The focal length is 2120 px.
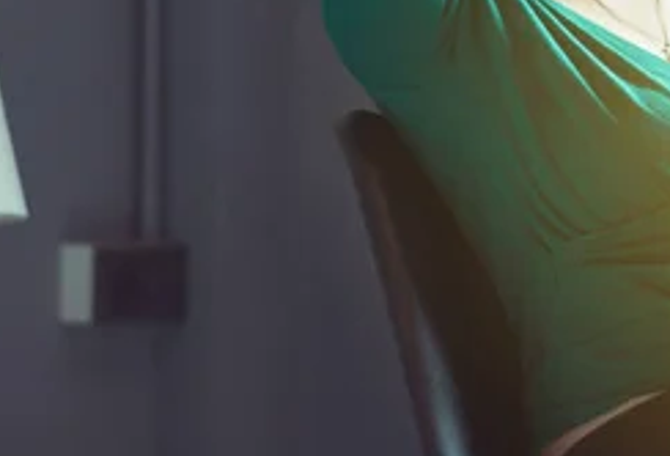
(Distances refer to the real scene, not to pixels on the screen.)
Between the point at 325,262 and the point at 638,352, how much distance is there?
0.72 metres

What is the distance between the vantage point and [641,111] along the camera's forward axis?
2.23m

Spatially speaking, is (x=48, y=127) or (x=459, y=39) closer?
(x=459, y=39)

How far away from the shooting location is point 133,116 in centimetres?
299

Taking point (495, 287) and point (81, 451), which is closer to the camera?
point (495, 287)

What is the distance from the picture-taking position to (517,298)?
227 centimetres

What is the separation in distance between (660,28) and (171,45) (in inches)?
35.4

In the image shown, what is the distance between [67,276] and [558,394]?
2.95 feet

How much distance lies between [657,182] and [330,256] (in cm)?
72

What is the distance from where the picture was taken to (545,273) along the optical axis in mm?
2258

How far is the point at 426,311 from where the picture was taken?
2.13 meters

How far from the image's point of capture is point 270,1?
291 centimetres

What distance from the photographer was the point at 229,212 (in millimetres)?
2945

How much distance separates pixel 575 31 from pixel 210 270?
2.81ft

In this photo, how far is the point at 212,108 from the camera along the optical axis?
2.95 meters

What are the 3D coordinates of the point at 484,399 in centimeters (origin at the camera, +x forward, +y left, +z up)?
(216, -15, -17)

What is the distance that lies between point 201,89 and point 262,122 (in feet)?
0.34

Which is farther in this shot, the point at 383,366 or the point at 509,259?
the point at 383,366

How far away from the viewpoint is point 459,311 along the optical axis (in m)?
2.16

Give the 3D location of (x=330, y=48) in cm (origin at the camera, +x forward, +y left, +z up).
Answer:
(279, 1, 24)

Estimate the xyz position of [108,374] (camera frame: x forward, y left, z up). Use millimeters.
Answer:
(2973, 317, -206)
